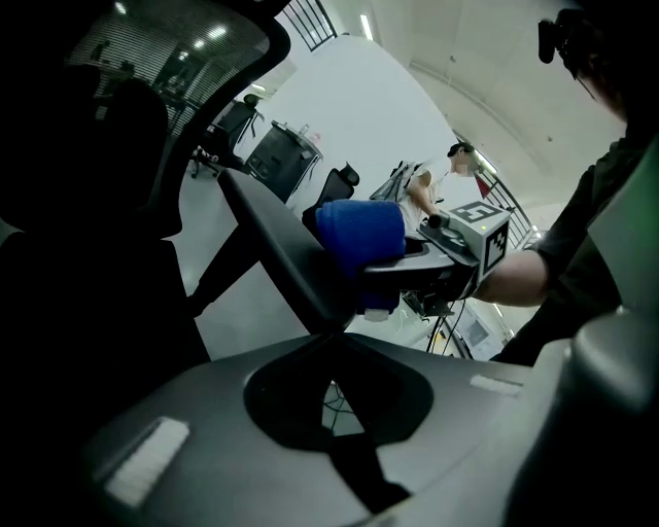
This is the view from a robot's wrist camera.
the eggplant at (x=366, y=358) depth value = Not in frame
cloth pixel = (x=360, y=238)
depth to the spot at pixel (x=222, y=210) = 1.42m
